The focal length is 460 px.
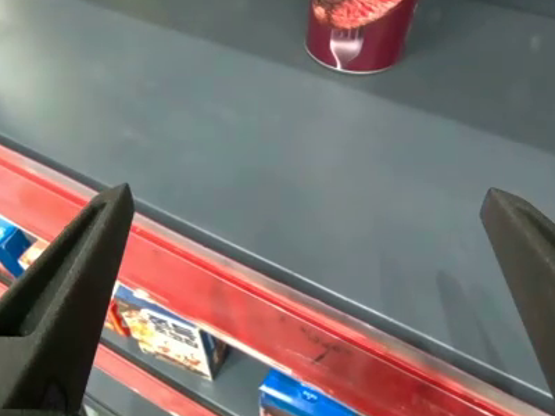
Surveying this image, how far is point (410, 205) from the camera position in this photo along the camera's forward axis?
0.252 meters

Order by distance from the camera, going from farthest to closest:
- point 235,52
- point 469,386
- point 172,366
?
1. point 172,366
2. point 235,52
3. point 469,386

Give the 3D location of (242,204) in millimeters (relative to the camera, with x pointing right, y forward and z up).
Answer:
(-19, 242, 2)

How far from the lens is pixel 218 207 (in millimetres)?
240

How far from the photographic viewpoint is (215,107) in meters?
0.290

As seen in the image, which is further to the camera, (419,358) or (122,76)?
(122,76)

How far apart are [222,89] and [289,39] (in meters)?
0.079

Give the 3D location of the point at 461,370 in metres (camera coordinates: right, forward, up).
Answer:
(0.080, 0.194, -0.071)

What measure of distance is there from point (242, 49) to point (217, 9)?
0.199ft

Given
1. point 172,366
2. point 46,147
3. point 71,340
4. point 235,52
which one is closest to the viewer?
point 71,340

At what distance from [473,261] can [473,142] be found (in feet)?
0.302

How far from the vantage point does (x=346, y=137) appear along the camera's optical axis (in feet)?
0.926

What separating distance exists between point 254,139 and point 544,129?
193 millimetres

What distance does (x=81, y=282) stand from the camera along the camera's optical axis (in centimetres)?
8.9

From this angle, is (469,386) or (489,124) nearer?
(469,386)

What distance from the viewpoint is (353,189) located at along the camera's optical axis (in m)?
0.257

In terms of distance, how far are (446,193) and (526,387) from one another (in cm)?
11.0

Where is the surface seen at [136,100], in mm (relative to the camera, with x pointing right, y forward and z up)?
(-90, 288, 69)

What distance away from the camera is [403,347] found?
0.639ft

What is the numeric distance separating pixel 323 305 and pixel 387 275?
1.54 inches

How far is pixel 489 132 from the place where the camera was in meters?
0.293

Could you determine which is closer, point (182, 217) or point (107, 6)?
point (182, 217)

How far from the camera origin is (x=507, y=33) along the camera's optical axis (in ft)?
1.185
